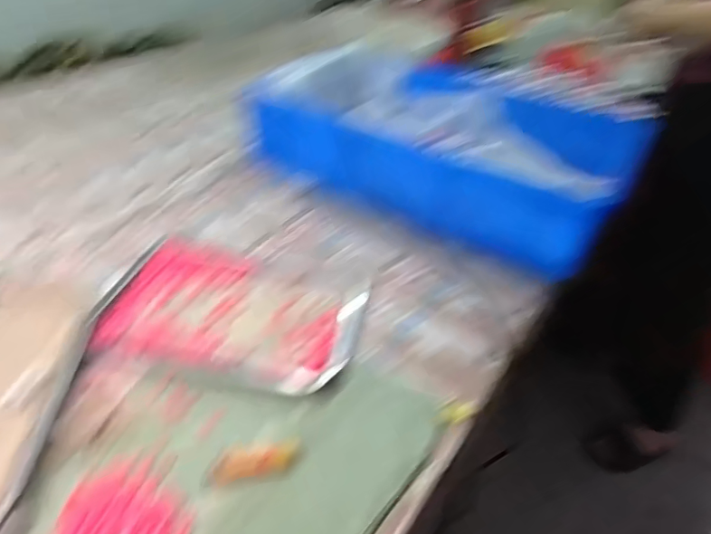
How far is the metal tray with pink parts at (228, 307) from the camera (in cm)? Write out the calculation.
Opposite edges: (100, 302), (352, 353)
Physical span ~ 32.6 cm
Apparent span = sqrt((352 - 100)**2 + (353 - 302)**2) = 257 px
Focal length ~ 510 px
Distance from the camera = focal length * physical span / apparent span = 510 * 32.6 / 257 = 64.7 cm
